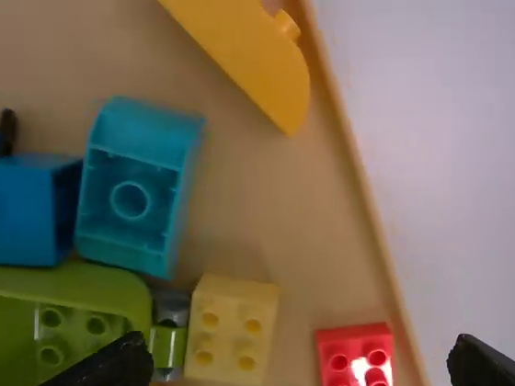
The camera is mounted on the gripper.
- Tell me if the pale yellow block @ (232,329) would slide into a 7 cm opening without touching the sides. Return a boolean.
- True
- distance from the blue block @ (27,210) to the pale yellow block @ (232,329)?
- About 7.9 cm
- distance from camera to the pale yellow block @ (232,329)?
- About 13.8 cm
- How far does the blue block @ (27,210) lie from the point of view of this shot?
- About 11.0 cm
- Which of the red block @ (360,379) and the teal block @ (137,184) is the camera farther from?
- The red block
